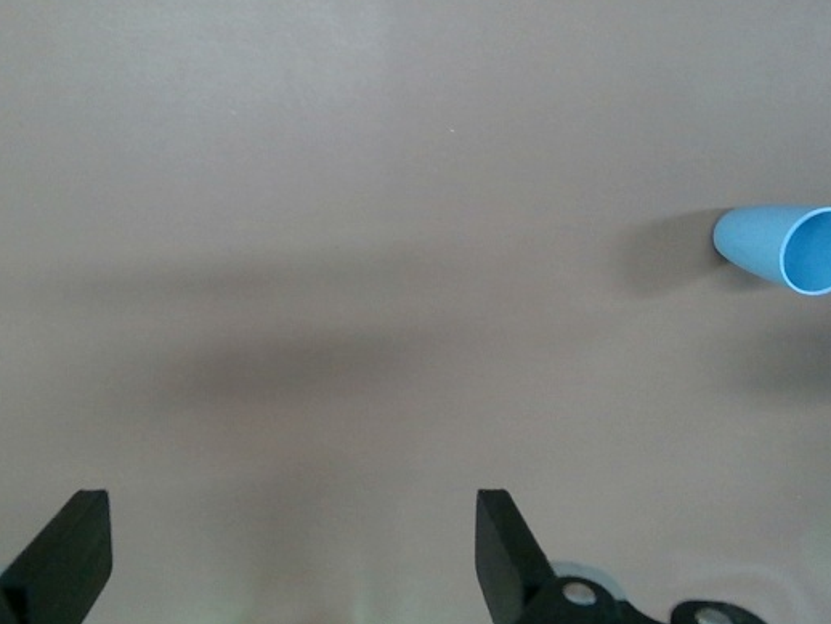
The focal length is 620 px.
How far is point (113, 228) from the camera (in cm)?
56.4
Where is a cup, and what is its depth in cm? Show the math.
Location: (782, 246)
Edges: (776, 206), (776, 283)
Size in pixels = 283 − 206 = 77 px
Real size ≈ 7.2 cm
Depth = focal length × real size / size in pixels = 620 × 7.2 / 77 = 58.0 cm
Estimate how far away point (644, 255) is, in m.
0.625
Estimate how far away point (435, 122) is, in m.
0.570
